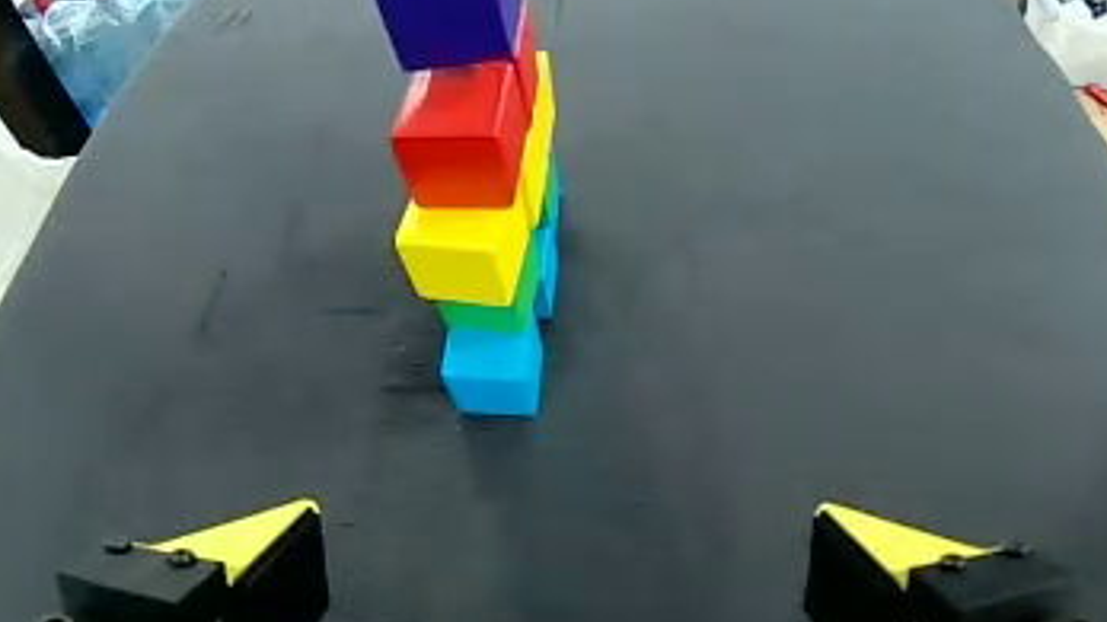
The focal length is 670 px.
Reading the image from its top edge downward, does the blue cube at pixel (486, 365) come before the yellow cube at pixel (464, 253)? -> no
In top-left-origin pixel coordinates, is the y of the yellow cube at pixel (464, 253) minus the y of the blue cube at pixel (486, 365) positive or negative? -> negative
